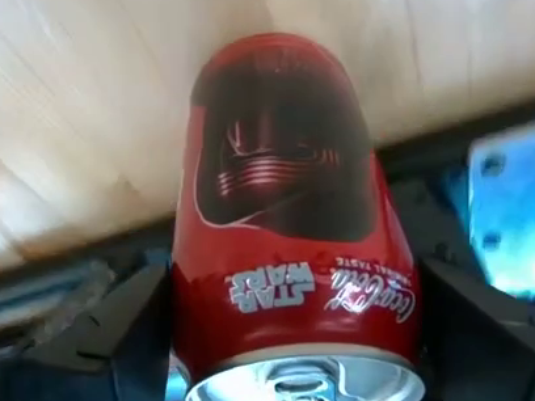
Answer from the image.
Lining up the fingers on the red cola can at (286, 229) means moving them 0.2 inches left and 1.0 inches up.
